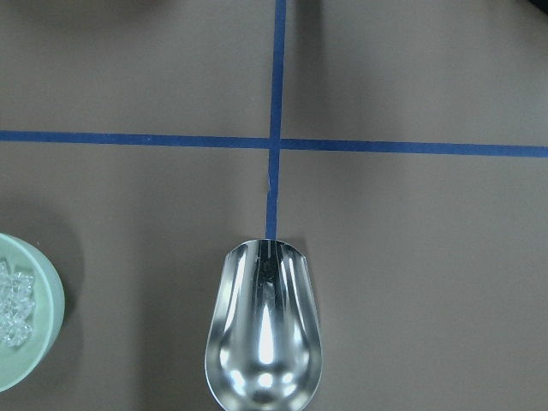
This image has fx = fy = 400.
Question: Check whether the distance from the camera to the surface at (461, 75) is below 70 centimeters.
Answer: Yes.

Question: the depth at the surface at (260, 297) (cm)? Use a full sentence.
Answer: Looking through the camera, the surface at (260, 297) is about 35.2 centimeters away.

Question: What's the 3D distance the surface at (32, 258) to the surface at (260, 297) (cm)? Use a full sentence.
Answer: distance from the surface at (32, 258) to the surface at (260, 297) is roughly 19.9 centimeters

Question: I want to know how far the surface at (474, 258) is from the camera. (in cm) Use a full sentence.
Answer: The distance from the camera to the surface at (474, 258) is 36.8 centimeters.

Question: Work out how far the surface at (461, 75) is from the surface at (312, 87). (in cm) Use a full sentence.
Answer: The straight-line distance between the surface at (461, 75) and the surface at (312, 87) is 14.1 centimeters.

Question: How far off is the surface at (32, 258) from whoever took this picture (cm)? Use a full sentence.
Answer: Measured from the camera, the surface at (32, 258) is 33.8 centimeters away.

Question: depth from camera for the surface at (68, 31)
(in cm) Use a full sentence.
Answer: Relative to the camera, the surface at (68, 31) sits at a depth of 38.0 centimeters.

